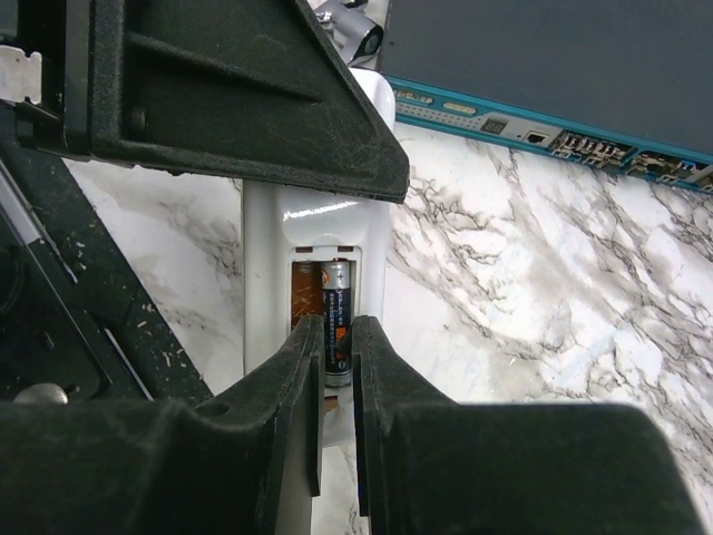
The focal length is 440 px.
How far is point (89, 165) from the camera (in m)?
0.30
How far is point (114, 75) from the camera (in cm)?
8.6
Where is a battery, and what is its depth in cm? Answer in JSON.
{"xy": [335, 272], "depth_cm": 14.2}
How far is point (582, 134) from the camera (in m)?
0.33
